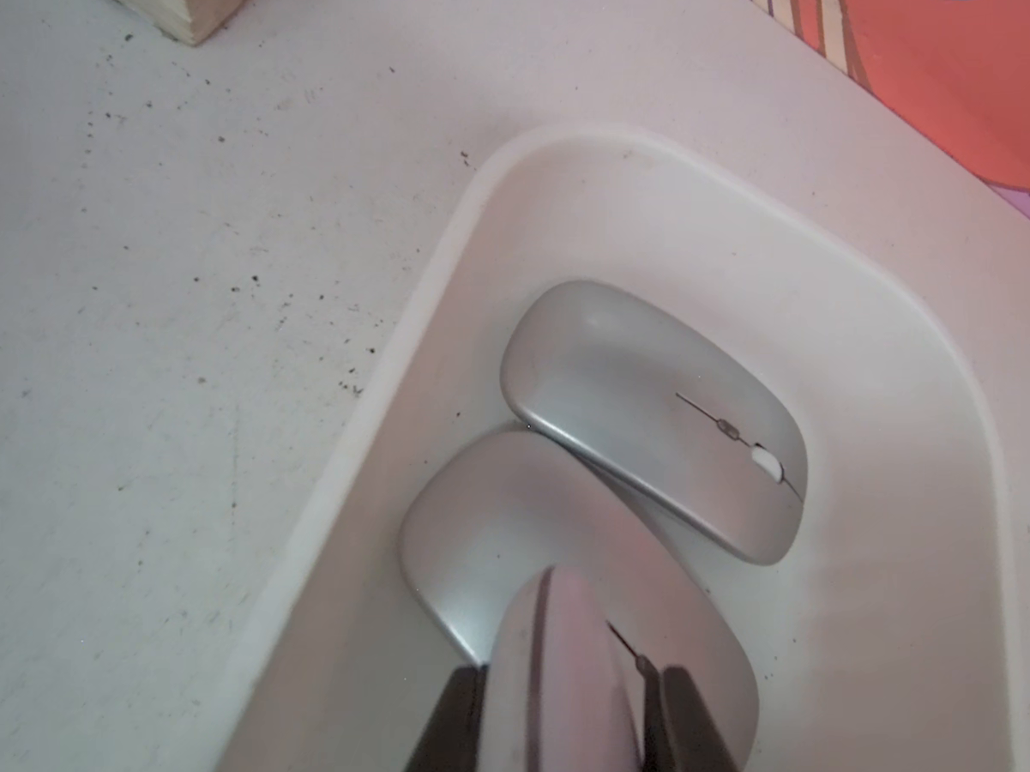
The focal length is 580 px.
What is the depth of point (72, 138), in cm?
16.7
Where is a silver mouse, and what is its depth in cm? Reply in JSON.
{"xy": [617, 380], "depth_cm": 18.8}
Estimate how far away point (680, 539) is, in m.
0.192
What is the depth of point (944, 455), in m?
0.180
